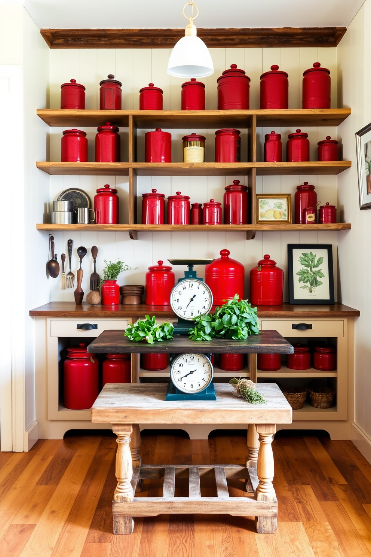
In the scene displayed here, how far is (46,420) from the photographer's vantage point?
9.97 ft

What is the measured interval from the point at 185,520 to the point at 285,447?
101cm

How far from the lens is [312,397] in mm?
3098

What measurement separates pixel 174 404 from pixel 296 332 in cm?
125

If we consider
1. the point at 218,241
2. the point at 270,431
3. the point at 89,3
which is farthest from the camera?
the point at 218,241

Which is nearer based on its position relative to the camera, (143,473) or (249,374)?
(143,473)

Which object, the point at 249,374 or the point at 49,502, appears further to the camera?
the point at 249,374

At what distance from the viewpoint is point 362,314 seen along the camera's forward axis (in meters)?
2.87

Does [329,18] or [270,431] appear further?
[329,18]

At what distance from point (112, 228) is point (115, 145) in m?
0.60

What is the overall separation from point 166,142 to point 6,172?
1.09m

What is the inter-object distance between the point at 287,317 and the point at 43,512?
5.88 feet

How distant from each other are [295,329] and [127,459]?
145cm

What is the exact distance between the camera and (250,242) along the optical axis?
11.3 feet

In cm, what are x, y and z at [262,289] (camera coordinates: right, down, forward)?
(54, 8, 318)

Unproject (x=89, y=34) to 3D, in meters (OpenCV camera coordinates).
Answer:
(-0.70, -1.77, 3.27)

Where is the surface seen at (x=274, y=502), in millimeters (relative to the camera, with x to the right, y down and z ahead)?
(399, 1000, 2021)

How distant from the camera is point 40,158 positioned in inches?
126

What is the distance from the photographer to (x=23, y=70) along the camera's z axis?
9.32 feet

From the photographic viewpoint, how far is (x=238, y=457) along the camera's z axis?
2.73 meters

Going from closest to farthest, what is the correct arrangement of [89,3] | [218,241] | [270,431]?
[270,431]
[89,3]
[218,241]

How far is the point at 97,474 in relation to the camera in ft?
8.31

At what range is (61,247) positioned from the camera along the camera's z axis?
135 inches
